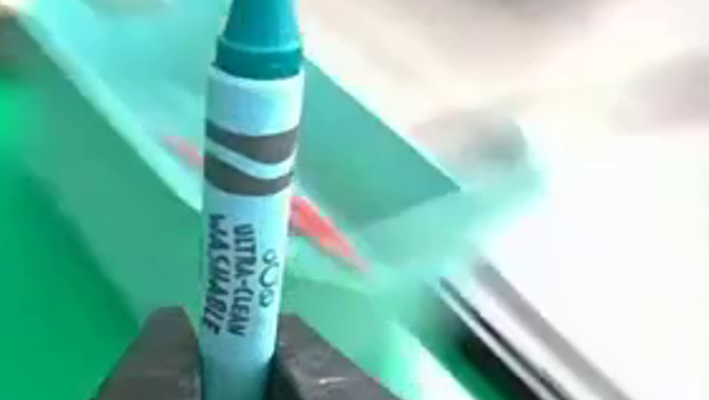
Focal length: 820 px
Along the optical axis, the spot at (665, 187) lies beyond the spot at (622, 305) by 52 cm.
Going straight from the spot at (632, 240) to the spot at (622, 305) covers 29 cm.
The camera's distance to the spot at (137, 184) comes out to 33 cm.
